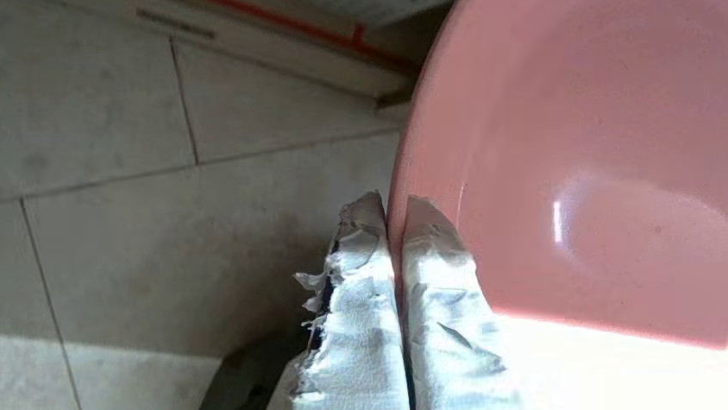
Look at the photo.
Along the viewing direction, how far away is the spot at pixel <65, 102>?
About 23.0 inches.

The spot at pixel <492, 195>: less than 3 inches from camera? (yes/no)
No.

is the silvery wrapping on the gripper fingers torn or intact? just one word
torn

What's the distance between the dish at <655, 147> and the spot at pixel <587, 74>?
About 1.3 inches.

In this picture, how far from the camera is the dish at <655, 147>?
About 6.6 inches.

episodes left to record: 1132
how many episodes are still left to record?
there are 1132 episodes left to record.

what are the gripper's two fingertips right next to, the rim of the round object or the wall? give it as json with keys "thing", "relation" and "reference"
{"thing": "gripper fingertips", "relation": "next to", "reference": "rim of the round object"}

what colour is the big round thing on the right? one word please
pink

